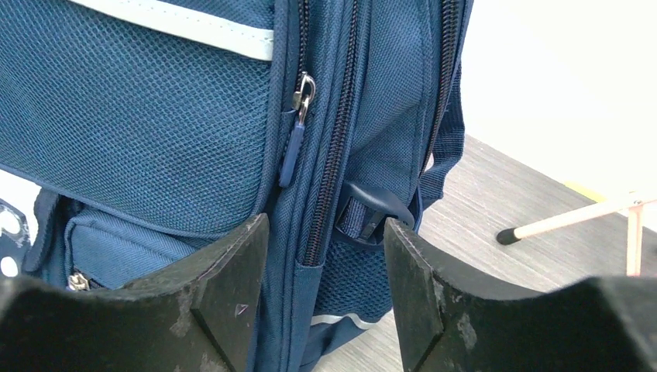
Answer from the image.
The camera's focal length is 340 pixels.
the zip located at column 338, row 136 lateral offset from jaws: Right 0.006 m.
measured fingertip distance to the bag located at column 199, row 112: 0.068 m.
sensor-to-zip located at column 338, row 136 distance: 0.127 m.
